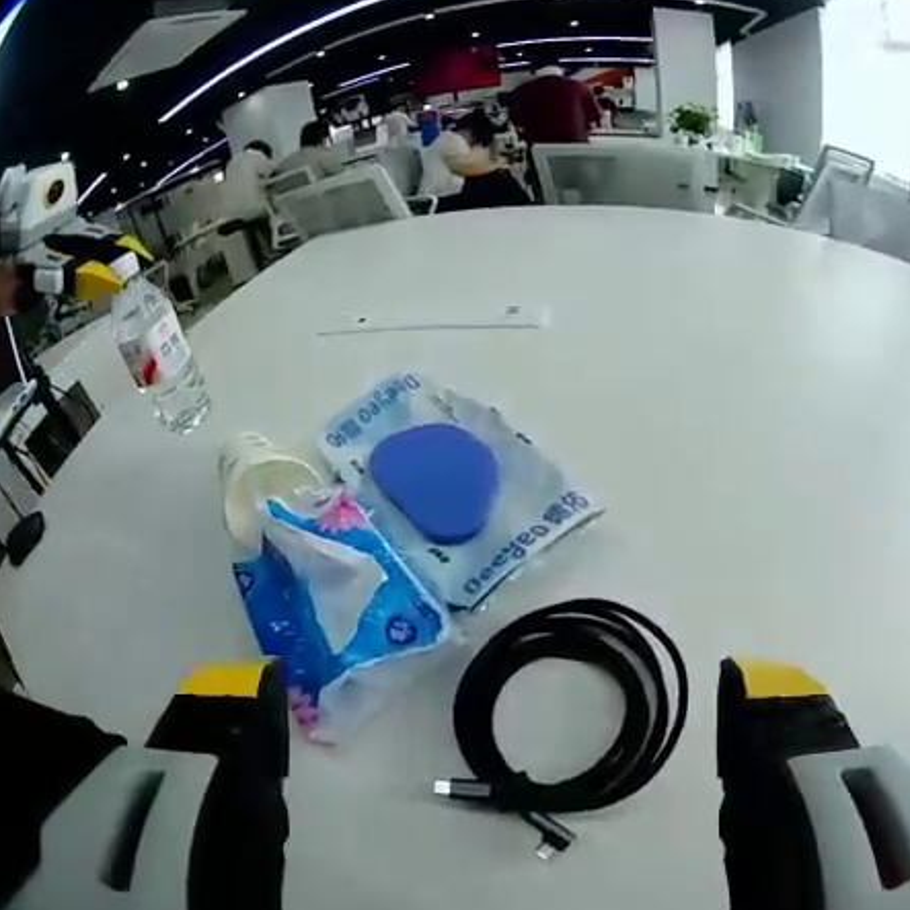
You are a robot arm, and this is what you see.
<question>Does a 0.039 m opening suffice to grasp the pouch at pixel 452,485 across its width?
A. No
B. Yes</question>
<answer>A</answer>
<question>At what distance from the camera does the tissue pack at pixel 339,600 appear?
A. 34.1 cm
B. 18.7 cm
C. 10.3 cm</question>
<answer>B</answer>
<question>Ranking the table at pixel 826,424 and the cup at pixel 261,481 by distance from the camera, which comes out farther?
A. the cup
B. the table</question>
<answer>B</answer>
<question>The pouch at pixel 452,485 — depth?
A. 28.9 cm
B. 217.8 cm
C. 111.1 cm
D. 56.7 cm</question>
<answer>A</answer>
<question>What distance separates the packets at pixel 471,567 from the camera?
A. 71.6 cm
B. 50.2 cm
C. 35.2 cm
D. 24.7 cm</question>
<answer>D</answer>
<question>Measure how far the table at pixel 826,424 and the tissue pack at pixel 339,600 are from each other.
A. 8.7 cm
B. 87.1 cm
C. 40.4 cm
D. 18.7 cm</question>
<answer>C</answer>
